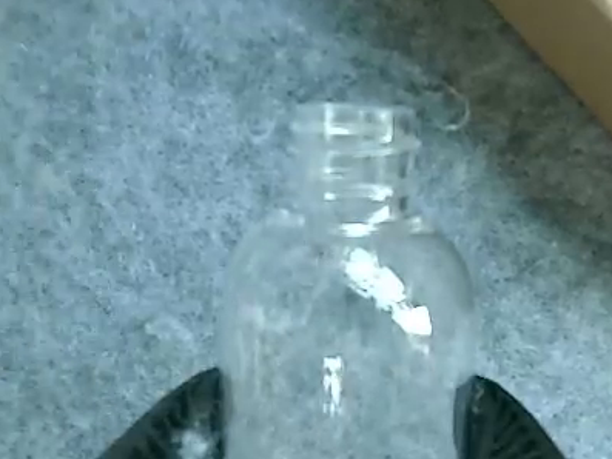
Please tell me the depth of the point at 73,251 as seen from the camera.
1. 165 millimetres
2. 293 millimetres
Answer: 1
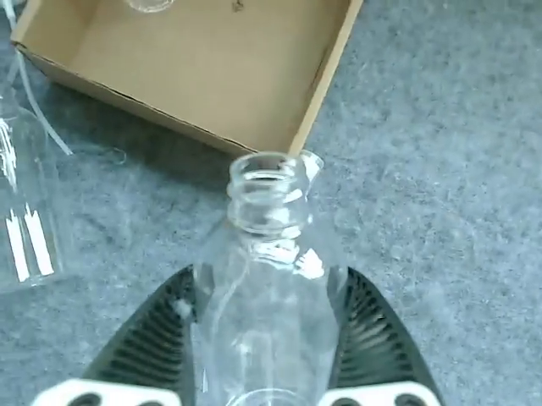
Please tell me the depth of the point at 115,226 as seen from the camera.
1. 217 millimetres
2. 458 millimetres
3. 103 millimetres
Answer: 1
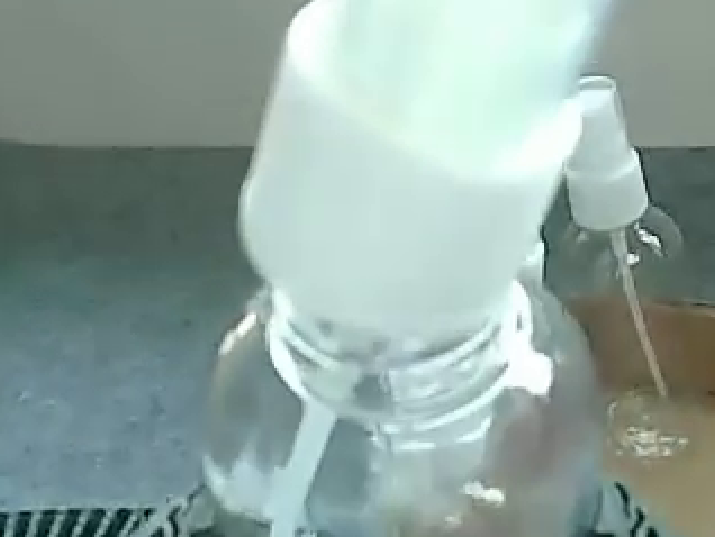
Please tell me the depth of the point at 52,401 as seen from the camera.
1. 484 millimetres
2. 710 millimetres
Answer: 1
